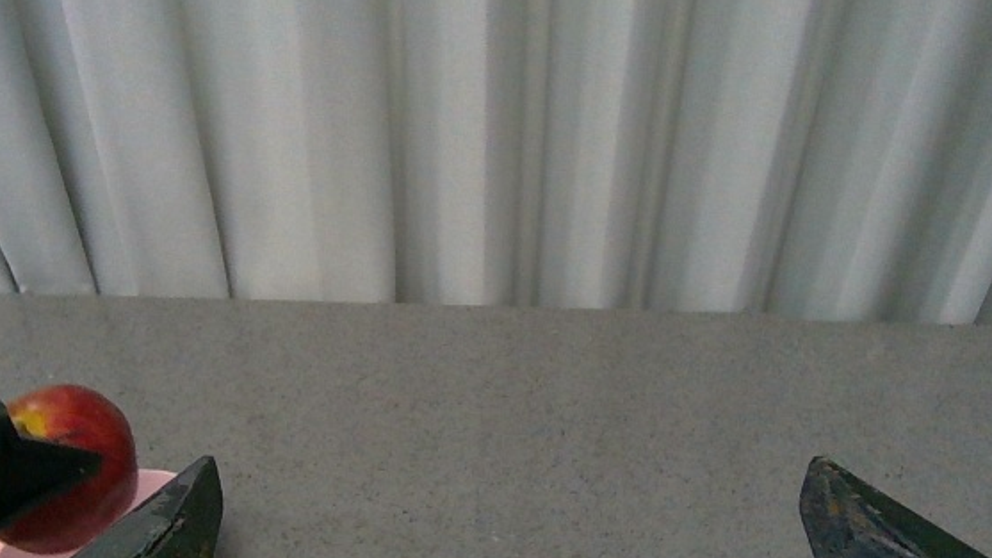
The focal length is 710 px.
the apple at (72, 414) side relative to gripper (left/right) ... left
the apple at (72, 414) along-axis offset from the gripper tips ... 0.198 meters
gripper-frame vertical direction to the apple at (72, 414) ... down
